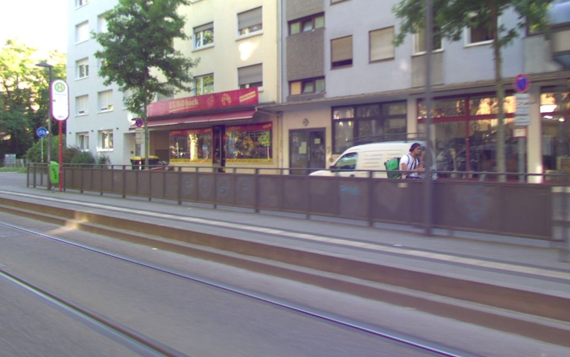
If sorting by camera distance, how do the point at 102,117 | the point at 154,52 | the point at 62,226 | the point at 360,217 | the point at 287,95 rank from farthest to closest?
1. the point at 102,117
2. the point at 154,52
3. the point at 287,95
4. the point at 62,226
5. the point at 360,217

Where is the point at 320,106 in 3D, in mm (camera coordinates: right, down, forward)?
(1536, -3016, 19630)

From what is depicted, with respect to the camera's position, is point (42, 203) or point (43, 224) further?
point (42, 203)

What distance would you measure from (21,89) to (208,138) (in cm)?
4938

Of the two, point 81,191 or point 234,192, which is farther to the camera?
point 81,191

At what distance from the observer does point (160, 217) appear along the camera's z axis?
8970 millimetres

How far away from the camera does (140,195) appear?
12943 millimetres

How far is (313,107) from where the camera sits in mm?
20260

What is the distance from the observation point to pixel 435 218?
6.96 meters

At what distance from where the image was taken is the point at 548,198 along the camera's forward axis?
595cm

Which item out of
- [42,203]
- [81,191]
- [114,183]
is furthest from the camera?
[81,191]

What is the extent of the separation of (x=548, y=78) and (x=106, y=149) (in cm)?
3241

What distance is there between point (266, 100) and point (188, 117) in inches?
217

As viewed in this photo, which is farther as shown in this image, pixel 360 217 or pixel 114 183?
pixel 114 183

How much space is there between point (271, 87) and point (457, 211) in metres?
16.5

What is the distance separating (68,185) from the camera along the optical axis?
1635 centimetres

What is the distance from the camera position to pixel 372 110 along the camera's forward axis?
60.9 feet

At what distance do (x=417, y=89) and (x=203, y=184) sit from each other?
27.0ft

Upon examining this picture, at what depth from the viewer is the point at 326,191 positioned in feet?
27.8

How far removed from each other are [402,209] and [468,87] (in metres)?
8.57

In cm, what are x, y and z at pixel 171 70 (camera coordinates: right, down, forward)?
(-565, -523, 2293)

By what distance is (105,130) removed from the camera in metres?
33.9

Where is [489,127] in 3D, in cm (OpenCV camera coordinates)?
(1035, -247, 2276)
